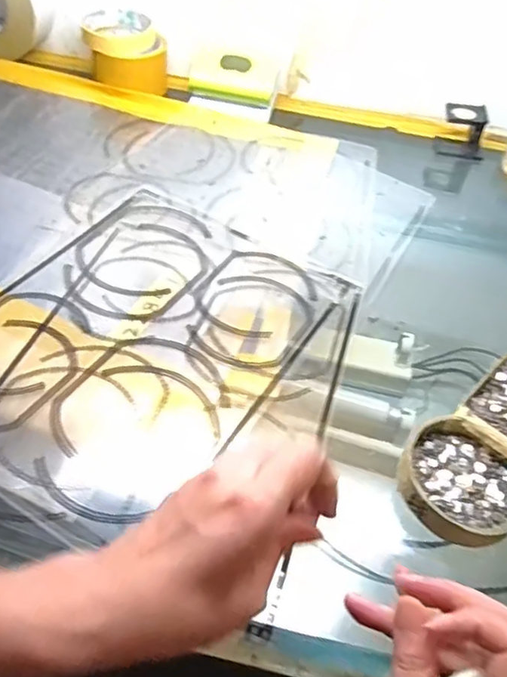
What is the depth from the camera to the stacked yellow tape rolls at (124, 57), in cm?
72.2
